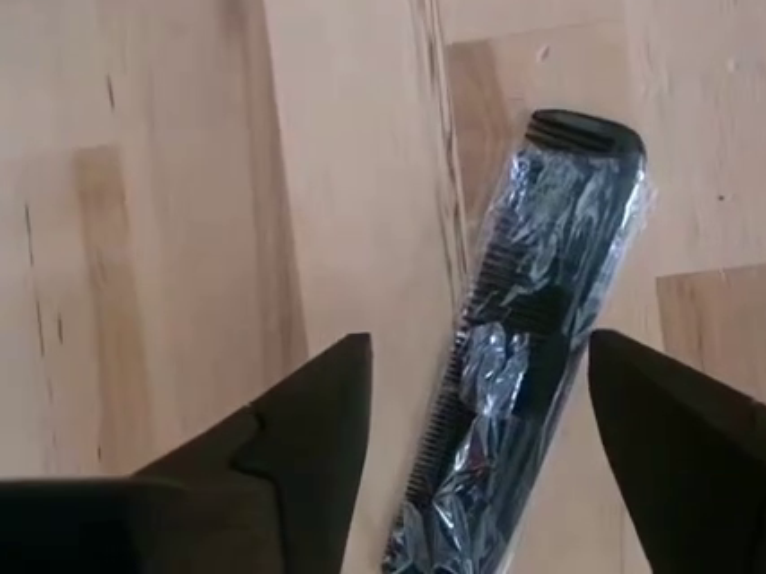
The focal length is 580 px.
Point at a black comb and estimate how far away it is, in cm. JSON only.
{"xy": [540, 287], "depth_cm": 14.0}
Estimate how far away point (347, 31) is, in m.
0.150
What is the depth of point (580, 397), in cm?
15.0
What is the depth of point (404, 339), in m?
0.154
